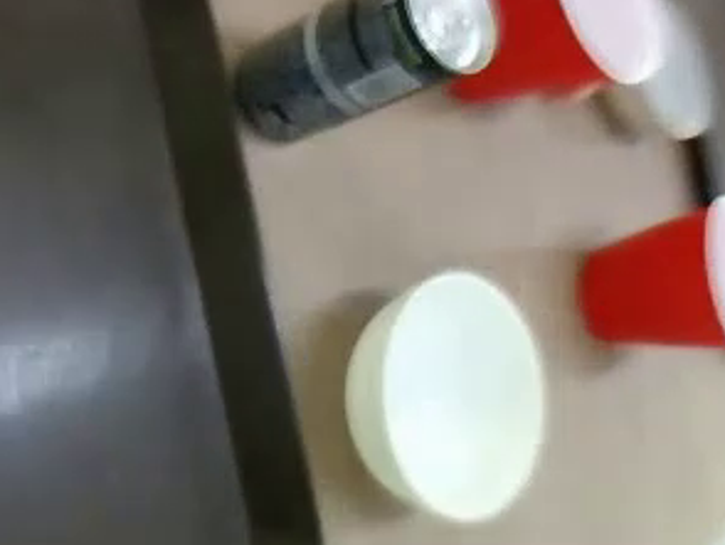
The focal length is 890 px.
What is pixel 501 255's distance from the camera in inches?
22.69

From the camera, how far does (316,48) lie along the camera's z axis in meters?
0.377

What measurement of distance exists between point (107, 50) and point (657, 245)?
37.5 cm

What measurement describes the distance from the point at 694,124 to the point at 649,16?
0.253m

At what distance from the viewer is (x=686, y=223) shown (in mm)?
562

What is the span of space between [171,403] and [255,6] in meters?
0.206

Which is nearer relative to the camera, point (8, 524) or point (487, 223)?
point (8, 524)

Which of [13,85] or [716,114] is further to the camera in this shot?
[716,114]

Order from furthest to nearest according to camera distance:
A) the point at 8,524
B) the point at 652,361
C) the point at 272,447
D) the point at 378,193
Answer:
1. the point at 652,361
2. the point at 378,193
3. the point at 272,447
4. the point at 8,524

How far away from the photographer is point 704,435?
0.799m

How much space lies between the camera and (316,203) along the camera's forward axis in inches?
17.96

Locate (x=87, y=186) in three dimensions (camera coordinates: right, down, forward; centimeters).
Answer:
(-11.2, -3.7, 35.6)

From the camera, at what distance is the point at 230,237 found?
1.239 feet

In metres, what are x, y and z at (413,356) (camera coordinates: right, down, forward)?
(0.025, 0.041, 0.439)

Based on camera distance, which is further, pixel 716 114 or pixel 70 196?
pixel 716 114

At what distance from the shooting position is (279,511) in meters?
0.388

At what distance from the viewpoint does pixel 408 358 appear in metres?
0.437

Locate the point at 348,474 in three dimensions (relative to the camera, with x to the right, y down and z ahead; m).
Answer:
(-0.006, 0.104, 0.454)

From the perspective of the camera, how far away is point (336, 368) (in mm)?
454

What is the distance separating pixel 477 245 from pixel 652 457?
0.943 feet

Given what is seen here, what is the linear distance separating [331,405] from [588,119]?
0.376m

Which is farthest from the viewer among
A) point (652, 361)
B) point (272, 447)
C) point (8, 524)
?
point (652, 361)

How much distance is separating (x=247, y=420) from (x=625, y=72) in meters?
0.274
